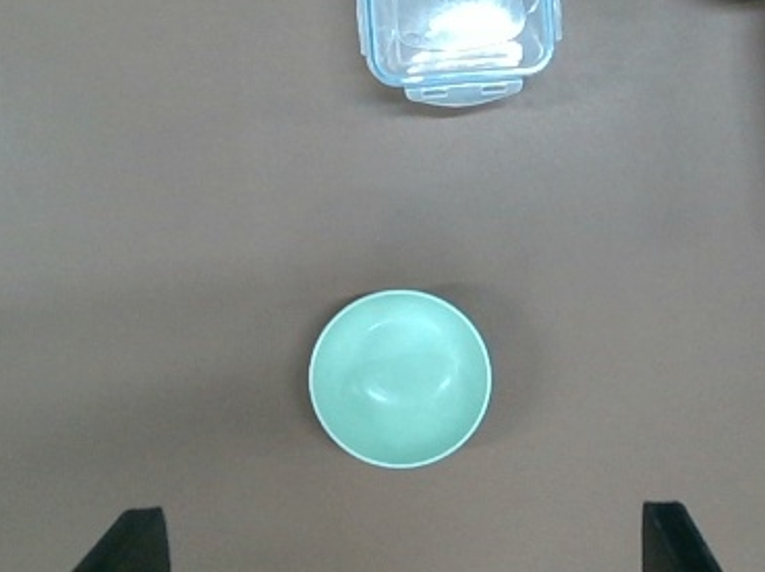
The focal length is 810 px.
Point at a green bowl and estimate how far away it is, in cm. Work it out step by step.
Location: (401, 363)
Edge pixels: (309, 379), (490, 379)
Span in pixels = 490 - 309 = 181 px
Physical span ≈ 13.9 cm
Depth = focal length · physical span / span in pixels = 810 · 13.9 / 181 = 62.2 cm
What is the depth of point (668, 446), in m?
0.650
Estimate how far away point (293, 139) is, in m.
0.622
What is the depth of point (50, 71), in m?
0.612
